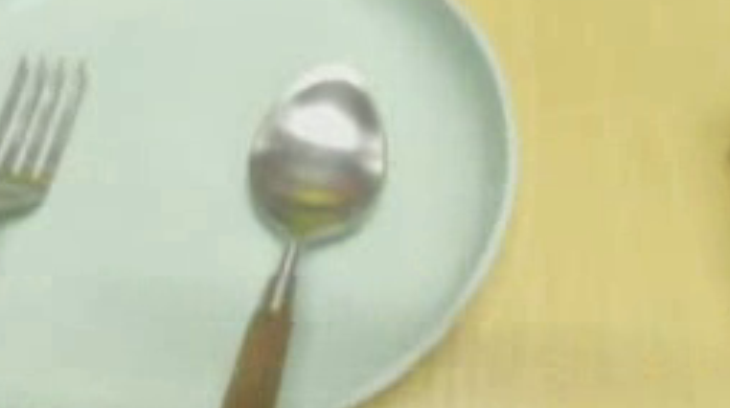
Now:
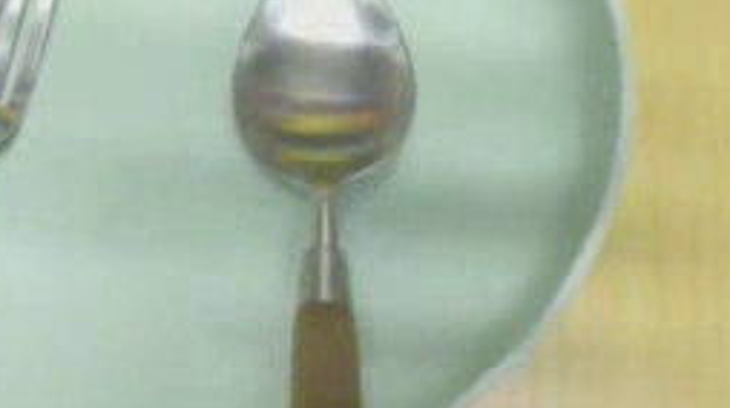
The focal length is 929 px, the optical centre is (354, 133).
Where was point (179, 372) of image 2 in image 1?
[163, 377]
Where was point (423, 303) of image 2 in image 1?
[355, 329]
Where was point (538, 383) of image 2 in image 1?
out of view
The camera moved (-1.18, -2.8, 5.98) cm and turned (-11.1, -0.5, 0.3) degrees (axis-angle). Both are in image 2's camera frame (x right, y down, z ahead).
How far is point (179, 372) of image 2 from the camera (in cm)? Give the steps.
In image 1: (163, 377)
Lens distortion: too large to triangulate
Depth by eye ≈ 18.0 cm
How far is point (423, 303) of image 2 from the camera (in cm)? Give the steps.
In image 1: (355, 329)
Lens distortion: too large to triangulate
Depth by eye ≈ 18.8 cm
